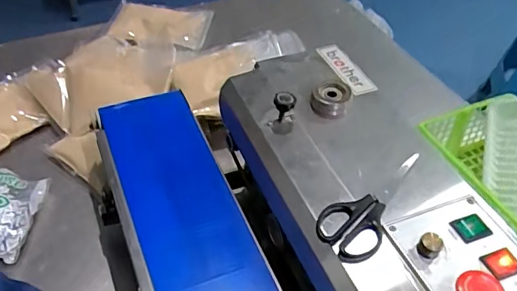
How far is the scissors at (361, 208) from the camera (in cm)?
48.4
